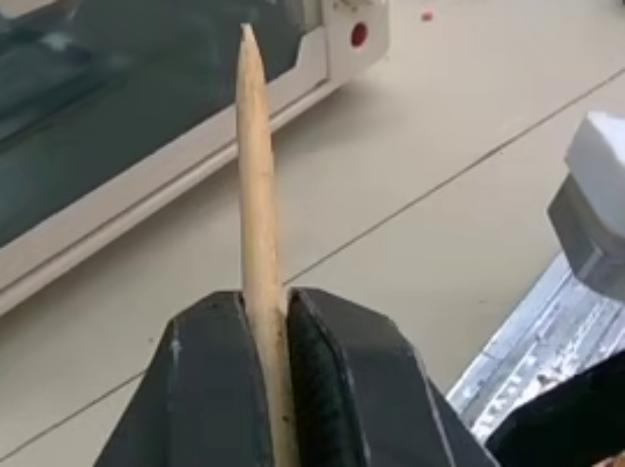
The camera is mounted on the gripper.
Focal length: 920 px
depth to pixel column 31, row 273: 14.0 inches
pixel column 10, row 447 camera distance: 13.3 inches
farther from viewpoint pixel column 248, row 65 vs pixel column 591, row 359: pixel column 591, row 359
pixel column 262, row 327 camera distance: 3.5 inches
